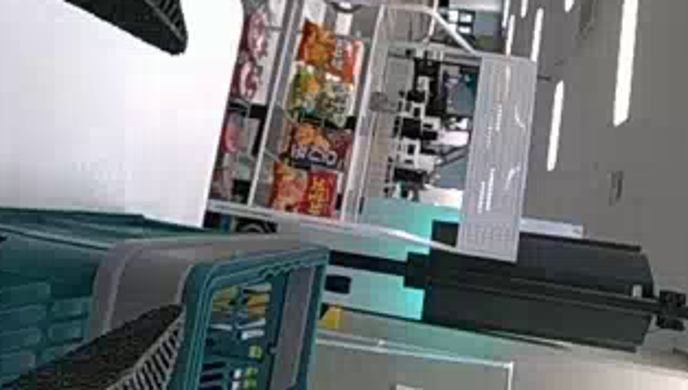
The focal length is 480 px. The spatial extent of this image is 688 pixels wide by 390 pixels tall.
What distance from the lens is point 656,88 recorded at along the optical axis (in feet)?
11.335

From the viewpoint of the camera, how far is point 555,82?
21.254 ft

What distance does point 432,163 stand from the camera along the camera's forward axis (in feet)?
23.787

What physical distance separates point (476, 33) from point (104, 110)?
673.5 cm

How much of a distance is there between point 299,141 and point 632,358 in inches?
73.05

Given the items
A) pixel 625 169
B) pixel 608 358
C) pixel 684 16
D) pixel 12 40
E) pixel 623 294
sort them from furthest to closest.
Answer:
pixel 625 169, pixel 684 16, pixel 608 358, pixel 623 294, pixel 12 40

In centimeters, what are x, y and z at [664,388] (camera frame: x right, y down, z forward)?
(140.7, 85.1, 199.2)

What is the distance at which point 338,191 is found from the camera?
67.36 inches

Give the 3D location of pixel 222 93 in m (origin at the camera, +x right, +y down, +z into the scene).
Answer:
(-0.196, -0.167, 0.783)

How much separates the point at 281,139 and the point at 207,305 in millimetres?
1389

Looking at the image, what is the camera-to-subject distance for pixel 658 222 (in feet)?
10.164

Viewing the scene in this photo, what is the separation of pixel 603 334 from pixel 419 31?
6.778m

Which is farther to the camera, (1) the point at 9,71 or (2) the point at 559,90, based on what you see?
(2) the point at 559,90

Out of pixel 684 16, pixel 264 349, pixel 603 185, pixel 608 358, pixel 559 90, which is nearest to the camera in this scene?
pixel 264 349

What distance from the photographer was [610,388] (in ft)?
6.662

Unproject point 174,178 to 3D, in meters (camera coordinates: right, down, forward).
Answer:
(-0.234, -0.024, 0.678)

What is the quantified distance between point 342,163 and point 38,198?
47.44 inches

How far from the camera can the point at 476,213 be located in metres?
1.528

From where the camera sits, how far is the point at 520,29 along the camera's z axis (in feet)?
21.102

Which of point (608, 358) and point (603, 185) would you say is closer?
point (608, 358)

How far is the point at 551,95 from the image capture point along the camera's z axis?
650.6 cm

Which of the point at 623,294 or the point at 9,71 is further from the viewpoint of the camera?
the point at 623,294

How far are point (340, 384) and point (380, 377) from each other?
7.47 inches
